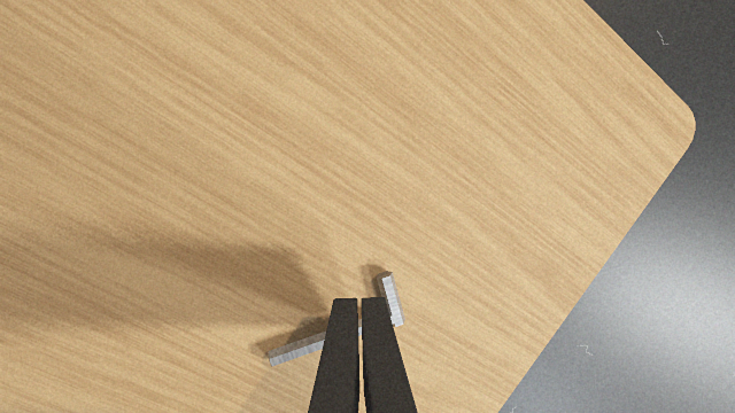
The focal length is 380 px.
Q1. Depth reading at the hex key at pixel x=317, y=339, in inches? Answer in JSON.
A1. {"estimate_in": 5.0}

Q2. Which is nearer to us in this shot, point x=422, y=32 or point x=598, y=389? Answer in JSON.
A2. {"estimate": "point x=422, y=32"}

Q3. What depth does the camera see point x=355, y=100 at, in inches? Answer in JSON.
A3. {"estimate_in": 4.7}

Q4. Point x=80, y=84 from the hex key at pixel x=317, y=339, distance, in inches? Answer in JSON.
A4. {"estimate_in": 4.1}

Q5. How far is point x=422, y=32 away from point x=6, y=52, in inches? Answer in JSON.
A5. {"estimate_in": 4.6}

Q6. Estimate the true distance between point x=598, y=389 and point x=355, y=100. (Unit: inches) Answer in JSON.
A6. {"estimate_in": 6.1}

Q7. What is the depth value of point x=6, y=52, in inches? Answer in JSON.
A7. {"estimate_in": 4.0}

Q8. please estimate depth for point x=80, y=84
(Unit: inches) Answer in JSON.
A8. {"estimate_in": 4.2}

